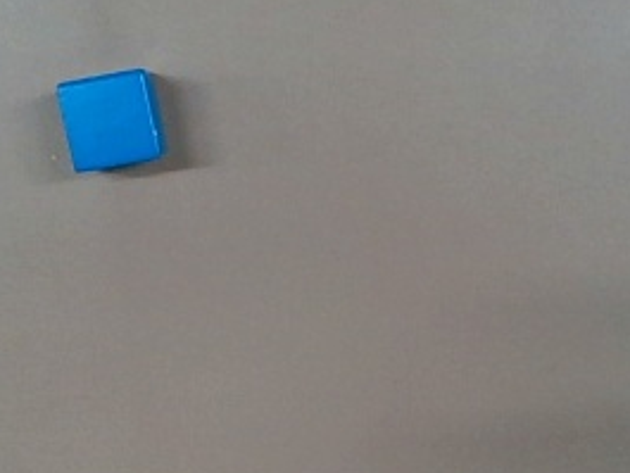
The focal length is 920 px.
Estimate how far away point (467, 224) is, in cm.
57.2
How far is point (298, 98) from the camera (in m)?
0.550
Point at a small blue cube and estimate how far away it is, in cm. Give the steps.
Location: (112, 124)
Edges: (103, 77), (120, 168)
Size in pixels = sqrt((120 - 103)**2 + (168 - 77)**2) = 93 px
Real size ~ 5.0 cm
Distance from the camera = focal length * real size / size in pixels = 920 * 5.0 / 93 = 49.5 cm
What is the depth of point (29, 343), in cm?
58.9
